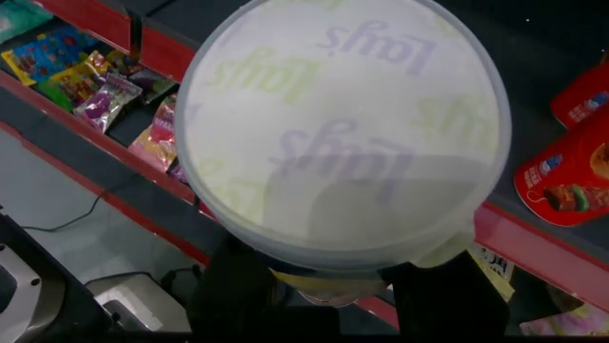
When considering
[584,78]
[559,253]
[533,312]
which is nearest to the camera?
[559,253]

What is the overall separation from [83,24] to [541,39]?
1.887ft

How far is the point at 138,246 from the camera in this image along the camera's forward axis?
3.489ft

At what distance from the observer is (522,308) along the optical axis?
651 mm

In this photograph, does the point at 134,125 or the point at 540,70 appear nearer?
the point at 540,70

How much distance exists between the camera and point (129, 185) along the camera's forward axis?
42.41 inches

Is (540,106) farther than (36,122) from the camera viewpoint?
No

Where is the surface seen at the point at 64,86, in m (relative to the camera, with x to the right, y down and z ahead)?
(-0.583, -0.211, 0.760)

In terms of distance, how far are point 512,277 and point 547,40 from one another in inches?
19.50

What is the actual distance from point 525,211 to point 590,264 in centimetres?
6.4

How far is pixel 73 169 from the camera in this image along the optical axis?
1.087 m

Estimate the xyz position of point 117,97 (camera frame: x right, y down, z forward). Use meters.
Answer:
(-0.448, -0.181, 0.751)

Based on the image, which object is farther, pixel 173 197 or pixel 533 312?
pixel 173 197

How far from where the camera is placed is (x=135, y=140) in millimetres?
732

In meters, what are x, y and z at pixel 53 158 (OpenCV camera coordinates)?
(-0.886, -0.050, 1.107)

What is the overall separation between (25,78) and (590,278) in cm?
109.1

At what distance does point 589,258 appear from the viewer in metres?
0.261

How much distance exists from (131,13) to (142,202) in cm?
84.7

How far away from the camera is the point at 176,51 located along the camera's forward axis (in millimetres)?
325

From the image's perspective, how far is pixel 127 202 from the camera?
3.453 feet

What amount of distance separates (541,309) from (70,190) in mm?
1431

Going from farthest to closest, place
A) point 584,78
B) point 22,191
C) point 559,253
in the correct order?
point 22,191 → point 584,78 → point 559,253

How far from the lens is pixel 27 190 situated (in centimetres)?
111.4
